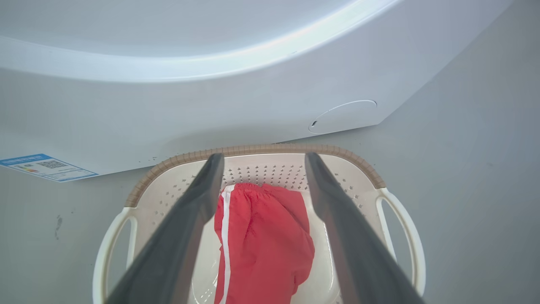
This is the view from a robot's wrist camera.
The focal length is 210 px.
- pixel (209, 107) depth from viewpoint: 10.1 in
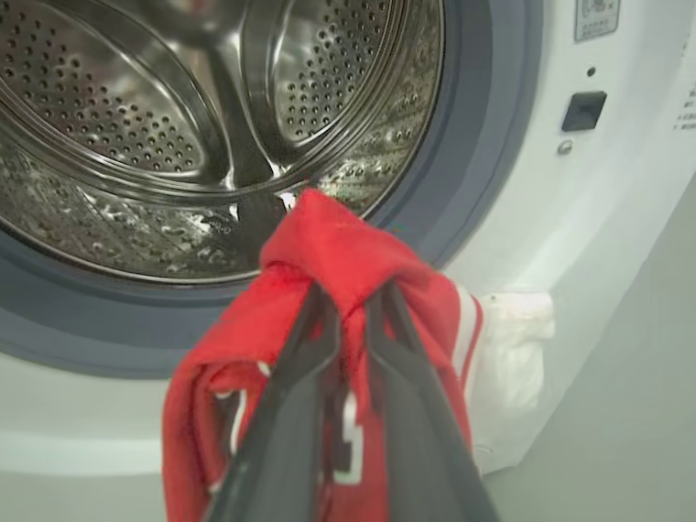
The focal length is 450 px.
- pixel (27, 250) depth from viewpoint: 11.7 in
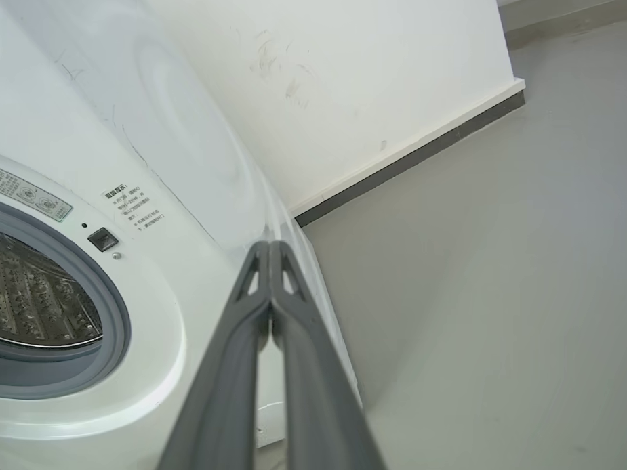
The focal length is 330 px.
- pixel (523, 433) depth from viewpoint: 18.4 in
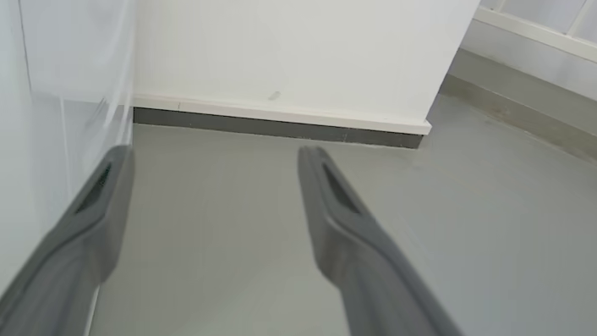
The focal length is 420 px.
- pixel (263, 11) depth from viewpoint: 32.6 in
